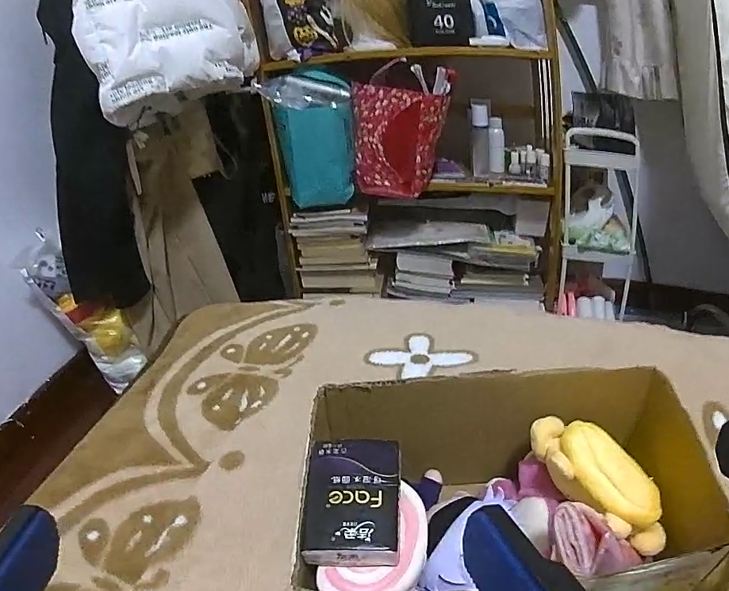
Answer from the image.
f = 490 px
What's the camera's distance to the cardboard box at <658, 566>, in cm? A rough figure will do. Looks like 18 cm.
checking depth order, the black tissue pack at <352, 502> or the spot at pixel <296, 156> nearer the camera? I'd say the black tissue pack at <352, 502>.
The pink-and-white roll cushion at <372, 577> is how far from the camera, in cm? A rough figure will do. Close to 21 cm.
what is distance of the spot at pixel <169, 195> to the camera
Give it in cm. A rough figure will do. 108 cm or so.
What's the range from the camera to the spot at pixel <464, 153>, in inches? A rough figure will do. Approximately 48 in.
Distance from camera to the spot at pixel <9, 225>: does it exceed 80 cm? Yep
